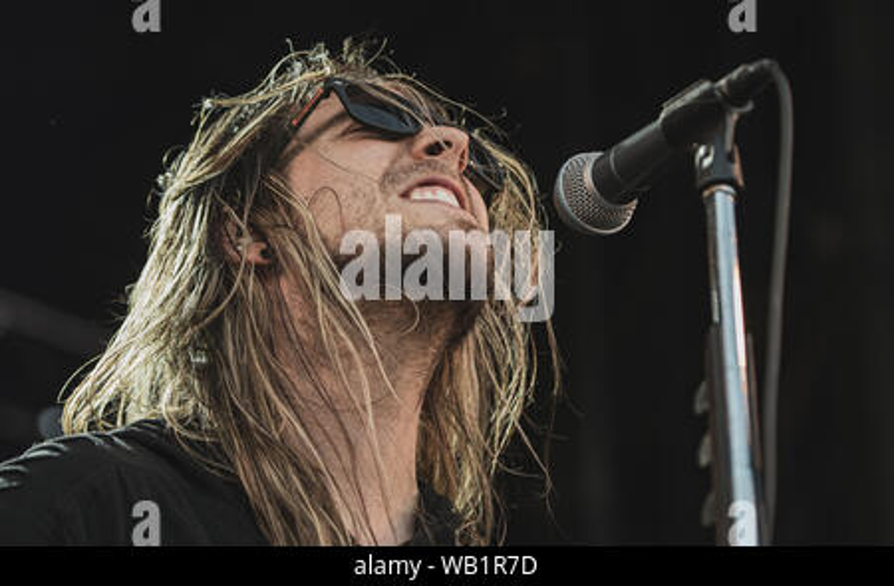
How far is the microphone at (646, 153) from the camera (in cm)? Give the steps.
Edges: (579, 230), (759, 59)
True size across the view ≈ 14.4 cm
Apparent size = √((759 − 579)² + (230 − 59)²) = 248 px
Focal length ≈ 2300 px
Distance = focal length × true size / apparent size = 2300 × 14.4 / 248 = 133.5 cm
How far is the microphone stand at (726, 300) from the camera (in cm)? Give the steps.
Edges: (718, 122), (740, 545)
True size across the view ≈ 23.1 cm
Apparent size = √((740 − 718)² + (545 − 122)²) = 424 px
Distance = focal length × true size / apparent size = 2300 × 23.1 / 424 = 125.3 cm
